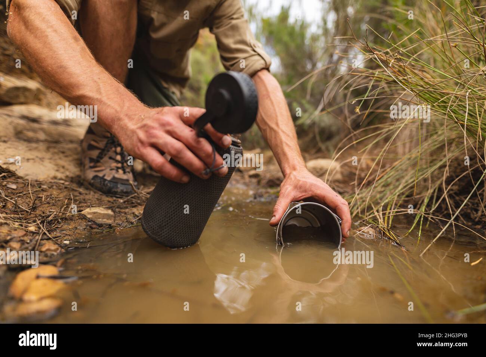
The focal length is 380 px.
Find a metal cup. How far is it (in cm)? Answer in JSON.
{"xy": [309, 223], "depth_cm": 66.0}
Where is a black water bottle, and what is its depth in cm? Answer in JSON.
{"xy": [200, 195], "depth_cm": 52.2}
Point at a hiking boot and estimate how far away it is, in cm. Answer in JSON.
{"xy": [105, 163], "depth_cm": 77.0}
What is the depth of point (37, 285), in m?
0.430
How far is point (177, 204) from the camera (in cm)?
52.4
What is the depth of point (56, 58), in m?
0.525
